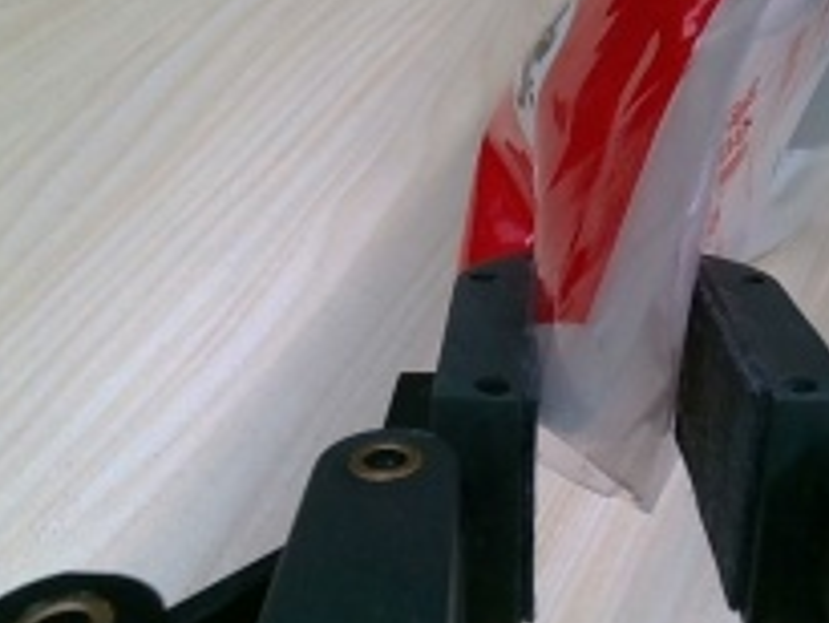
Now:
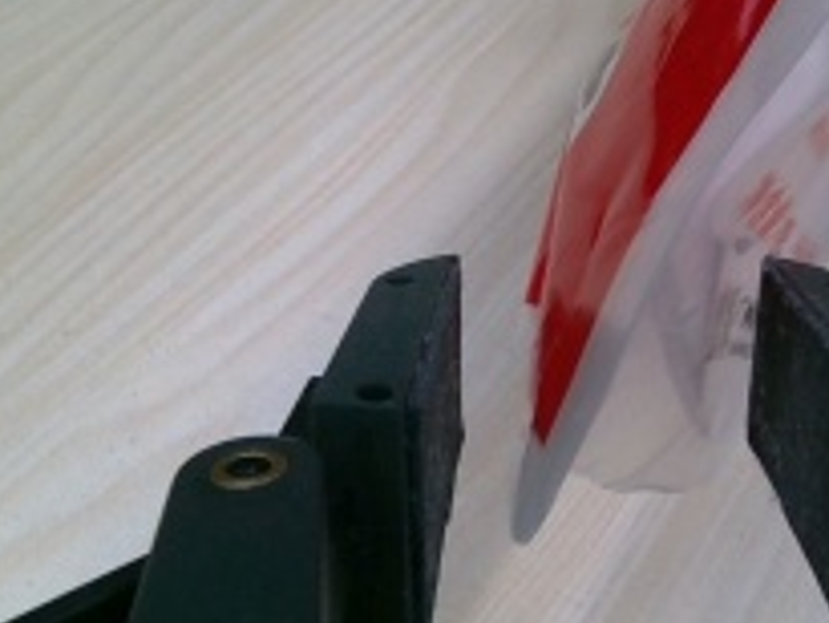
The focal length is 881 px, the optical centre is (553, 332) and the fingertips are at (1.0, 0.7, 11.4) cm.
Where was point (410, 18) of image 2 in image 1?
[280, 153]
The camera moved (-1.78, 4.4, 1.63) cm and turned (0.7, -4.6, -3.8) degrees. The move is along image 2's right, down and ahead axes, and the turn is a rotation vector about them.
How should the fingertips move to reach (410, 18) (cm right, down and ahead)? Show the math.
Match in image 1: (280, 153)
Lens distortion: small
Without the rotation = (280, 153) rotated by (-0.7, 4.6, 3.8) degrees = (368, 153)
Parallax in y = 153 - 18 = 135 px
Pixels from centre = 153 - 332 = -179 px
Depth = (focal length · move down - pixels from centre · move ahead) / parallax = (881 · 4.4 - (-179) · 1.63) / 135 = (3876.4 - (-291.77)) / 135 = 4168.17 / 135 = 30.9 cm
Right of the camera = (x - centre x) · depth / focal length = (410 - 553) · 30.9 / 881 = -5.0 cm
Down from the camera = (y - centre y) · depth / focal length = (18 - 332) · 30.9 / 881 = -11.0 cm
From the fingertips = (right, down, depth) - fingertips = (-5.0, -11.0, 30.9) - (1.0, 0.7, 11.4) = (-6.0, -11.7, 19.5) cm
Between the fingers? no
